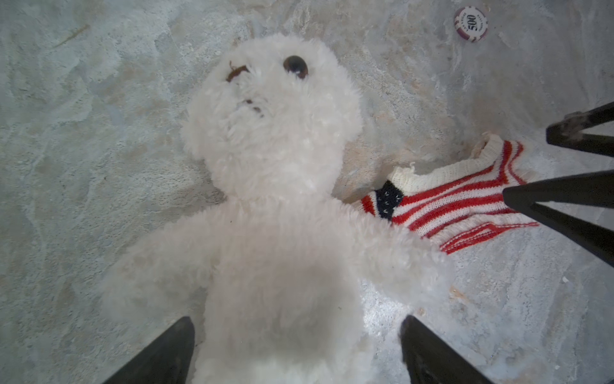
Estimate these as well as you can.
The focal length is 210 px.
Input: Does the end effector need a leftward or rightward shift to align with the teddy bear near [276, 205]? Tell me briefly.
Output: Pretty sure it's left.
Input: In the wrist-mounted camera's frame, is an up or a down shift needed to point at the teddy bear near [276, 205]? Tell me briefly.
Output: Up, toward the teddy bear near [276, 205].
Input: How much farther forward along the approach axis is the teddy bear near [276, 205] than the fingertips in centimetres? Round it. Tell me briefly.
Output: Close to 6cm.
